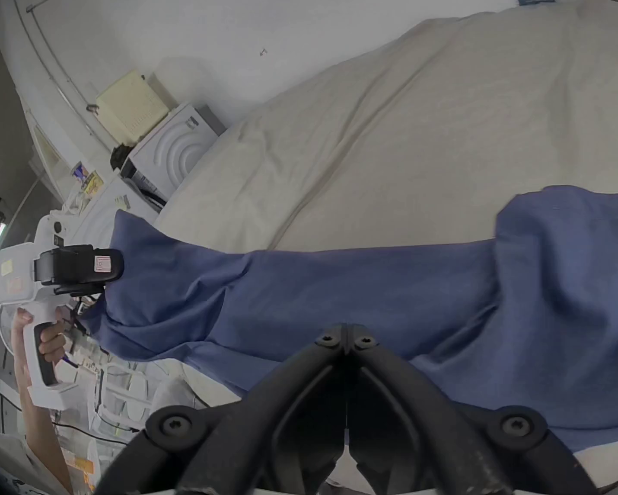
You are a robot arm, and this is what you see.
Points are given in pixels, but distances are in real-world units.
point <163, 60> distance from point <179, 217> = 54.4 inches
camera range to point <303, 123> = 21.1 inches
point <359, 366> camera distance = 3.1 inches
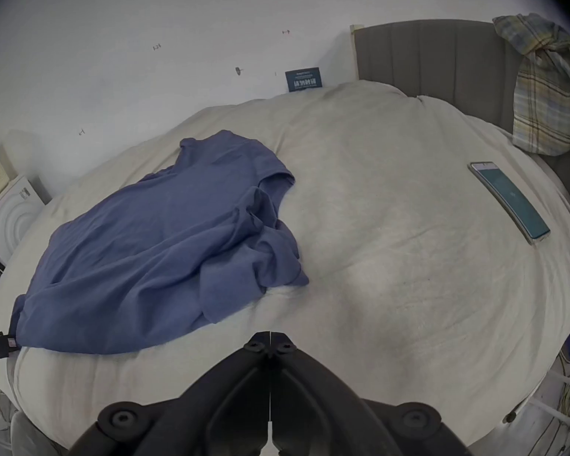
point <255, 308> distance from point <122, 353> = 5.9 inches
camera range to point <202, 94> = 34.1 inches
point <122, 353> camera distance = 5.5 inches
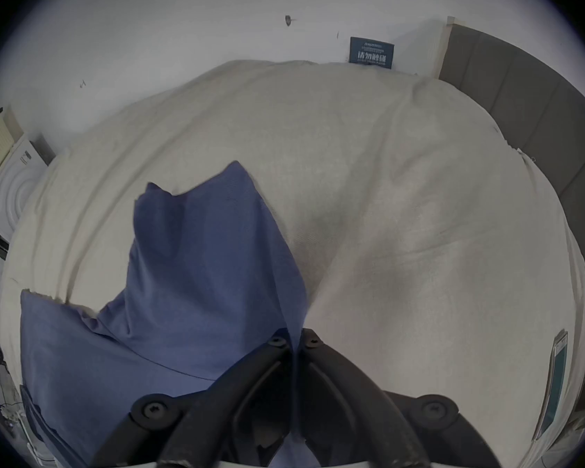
point <204, 346> distance from point <218, 320> = 0.9 inches
camera range to point <343, 315> = 5.0 inches
point <317, 264> camera distance = 5.8 inches
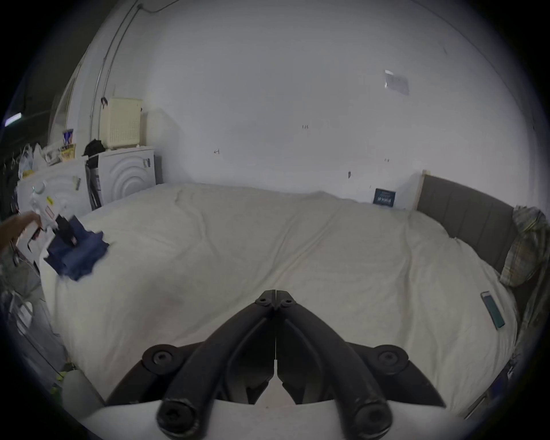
point <242, 320> distance from point <216, 142> = 50.8 inches
camera range to point <221, 228> = 20.1 inches
point <288, 221> camera distance = 23.4 inches
